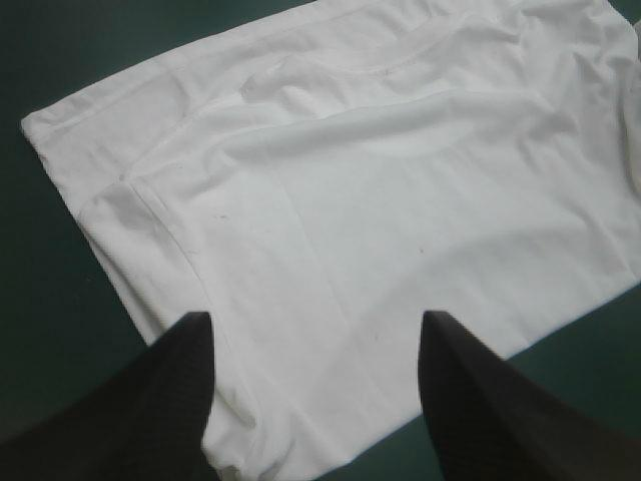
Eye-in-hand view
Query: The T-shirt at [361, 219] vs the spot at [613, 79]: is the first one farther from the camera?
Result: no
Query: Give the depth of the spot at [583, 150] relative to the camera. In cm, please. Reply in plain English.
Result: The camera sees the spot at [583, 150] at a depth of 43.9 cm.
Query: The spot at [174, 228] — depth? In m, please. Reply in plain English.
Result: In this image, the depth of the spot at [174, 228] is roughly 0.356 m.
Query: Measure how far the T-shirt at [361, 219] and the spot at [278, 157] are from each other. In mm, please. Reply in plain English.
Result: Taking depth into account, the T-shirt at [361, 219] and the spot at [278, 157] are 82 mm apart.
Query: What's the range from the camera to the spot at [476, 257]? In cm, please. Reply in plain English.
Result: Seen from the camera, the spot at [476, 257] lies at a depth of 39.7 cm.
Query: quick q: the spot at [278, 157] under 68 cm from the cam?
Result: yes
